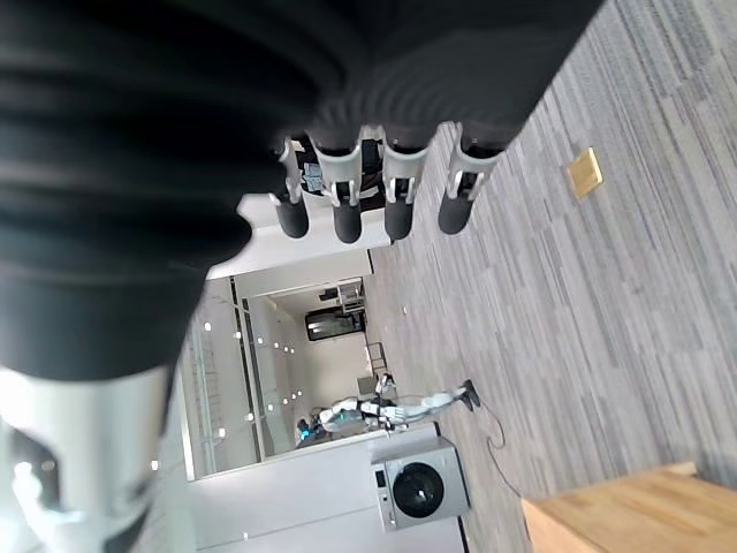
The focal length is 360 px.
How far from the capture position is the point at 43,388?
0.07 meters

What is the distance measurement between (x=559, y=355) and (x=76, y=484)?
1.35 metres

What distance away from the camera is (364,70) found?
69mm

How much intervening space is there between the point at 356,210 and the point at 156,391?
0.12m

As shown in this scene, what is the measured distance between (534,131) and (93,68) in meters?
1.27

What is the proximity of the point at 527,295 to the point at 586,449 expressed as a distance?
521 millimetres

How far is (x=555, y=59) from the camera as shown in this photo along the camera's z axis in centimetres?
7.7

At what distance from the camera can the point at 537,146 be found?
108.9 centimetres

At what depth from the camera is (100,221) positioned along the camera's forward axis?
0.189 feet

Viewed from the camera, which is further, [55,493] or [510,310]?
[510,310]

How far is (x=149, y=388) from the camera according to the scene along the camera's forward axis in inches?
3.08

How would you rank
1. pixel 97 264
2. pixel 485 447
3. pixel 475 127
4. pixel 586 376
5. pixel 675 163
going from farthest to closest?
1. pixel 485 447
2. pixel 586 376
3. pixel 675 163
4. pixel 475 127
5. pixel 97 264

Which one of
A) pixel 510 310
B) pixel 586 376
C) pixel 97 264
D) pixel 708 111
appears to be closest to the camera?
pixel 97 264

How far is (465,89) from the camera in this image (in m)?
0.08

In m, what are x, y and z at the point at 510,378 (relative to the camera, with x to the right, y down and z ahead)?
(0.682, 0.360, 1.562)

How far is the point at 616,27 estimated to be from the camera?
2.431ft

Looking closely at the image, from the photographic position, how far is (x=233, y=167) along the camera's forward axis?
64 millimetres

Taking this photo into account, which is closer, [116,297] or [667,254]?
[116,297]

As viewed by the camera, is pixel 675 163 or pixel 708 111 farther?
pixel 675 163

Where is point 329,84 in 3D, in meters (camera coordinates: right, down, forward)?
(-0.004, -0.039, 0.068)

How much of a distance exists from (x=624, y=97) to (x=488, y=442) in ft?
5.53

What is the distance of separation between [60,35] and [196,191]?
0.081ft

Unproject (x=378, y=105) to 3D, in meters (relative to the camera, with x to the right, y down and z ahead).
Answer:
(0.006, -0.041, 0.080)
